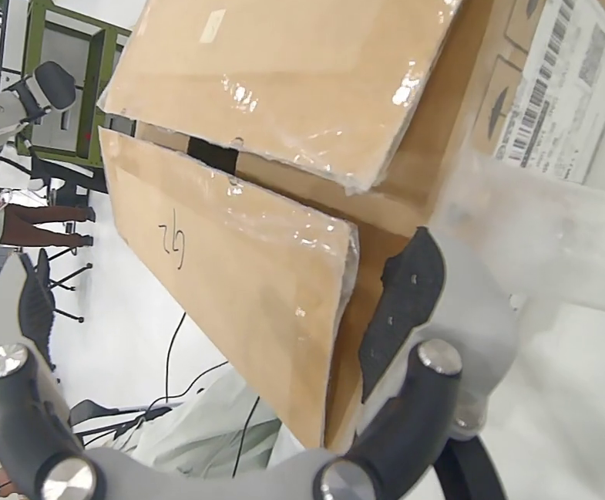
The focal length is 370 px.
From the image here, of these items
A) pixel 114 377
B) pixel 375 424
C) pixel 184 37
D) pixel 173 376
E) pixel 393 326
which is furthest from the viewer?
pixel 114 377

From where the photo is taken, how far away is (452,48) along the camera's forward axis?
12.7 centimetres

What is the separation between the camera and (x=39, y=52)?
128.4 cm

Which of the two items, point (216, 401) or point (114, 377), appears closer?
point (216, 401)

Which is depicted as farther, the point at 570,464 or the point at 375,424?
the point at 570,464

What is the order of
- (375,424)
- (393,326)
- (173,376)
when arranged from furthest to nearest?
(173,376)
(393,326)
(375,424)

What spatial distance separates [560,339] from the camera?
10.04 inches

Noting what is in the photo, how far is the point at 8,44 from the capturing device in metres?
1.352

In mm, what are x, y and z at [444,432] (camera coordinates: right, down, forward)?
(25, 33, 72)

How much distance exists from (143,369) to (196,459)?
1.546m

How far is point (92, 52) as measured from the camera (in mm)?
1492

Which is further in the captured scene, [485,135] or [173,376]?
[173,376]

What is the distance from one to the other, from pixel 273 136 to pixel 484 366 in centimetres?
11.5

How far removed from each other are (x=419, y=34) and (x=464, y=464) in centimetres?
12.0

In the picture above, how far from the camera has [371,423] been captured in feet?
0.243

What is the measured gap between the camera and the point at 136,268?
226.1 centimetres

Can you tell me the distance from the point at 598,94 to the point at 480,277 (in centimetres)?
18.6

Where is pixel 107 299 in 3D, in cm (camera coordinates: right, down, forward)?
(-149.9, 39.6, 260.4)

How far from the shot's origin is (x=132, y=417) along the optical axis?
3.650 feet

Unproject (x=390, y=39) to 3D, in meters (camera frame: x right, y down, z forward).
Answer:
(0.030, -0.072, 0.129)

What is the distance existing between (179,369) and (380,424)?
1916 mm

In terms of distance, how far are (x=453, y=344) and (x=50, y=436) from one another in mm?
82

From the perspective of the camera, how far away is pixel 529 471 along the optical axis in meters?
0.266
